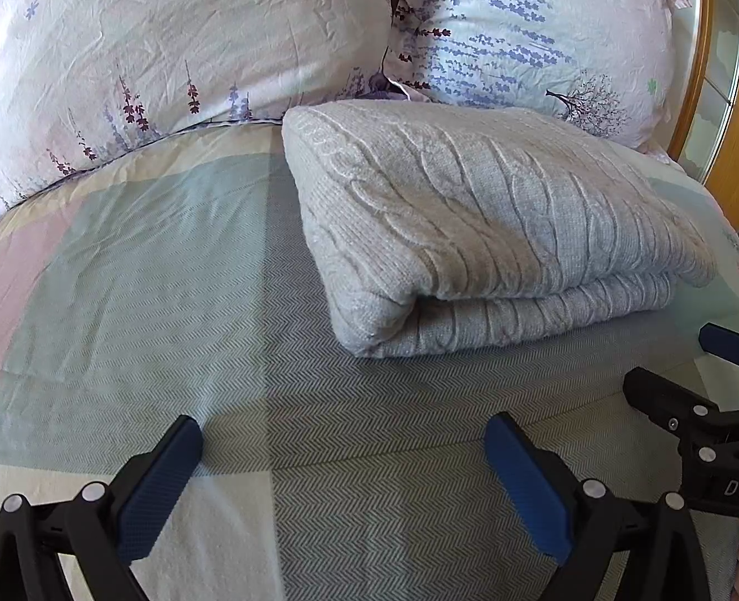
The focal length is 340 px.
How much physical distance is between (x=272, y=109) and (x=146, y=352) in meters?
0.247

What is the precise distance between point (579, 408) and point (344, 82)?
30.9 cm

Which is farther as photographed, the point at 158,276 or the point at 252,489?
the point at 158,276

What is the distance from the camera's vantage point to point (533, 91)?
11.68 inches

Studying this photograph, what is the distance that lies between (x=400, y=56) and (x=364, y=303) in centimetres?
32.7

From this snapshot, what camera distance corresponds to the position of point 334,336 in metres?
0.131

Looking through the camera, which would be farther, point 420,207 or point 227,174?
point 227,174

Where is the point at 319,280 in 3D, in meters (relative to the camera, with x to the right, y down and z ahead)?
(-0.022, -0.009, 0.149)

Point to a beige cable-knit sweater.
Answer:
[486,224]

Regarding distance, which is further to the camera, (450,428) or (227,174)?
(227,174)

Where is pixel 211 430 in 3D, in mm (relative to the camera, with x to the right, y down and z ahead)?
(-55, 45, 103)

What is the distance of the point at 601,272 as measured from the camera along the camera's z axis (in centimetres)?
12.9

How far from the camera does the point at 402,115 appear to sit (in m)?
0.136

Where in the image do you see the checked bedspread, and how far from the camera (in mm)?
[153, 296], 143 mm

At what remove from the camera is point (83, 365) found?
0.114 meters

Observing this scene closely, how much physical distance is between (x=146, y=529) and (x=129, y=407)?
0.062 m

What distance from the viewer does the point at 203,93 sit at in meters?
0.232

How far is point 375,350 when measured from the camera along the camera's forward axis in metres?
0.118

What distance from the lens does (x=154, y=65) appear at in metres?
0.188
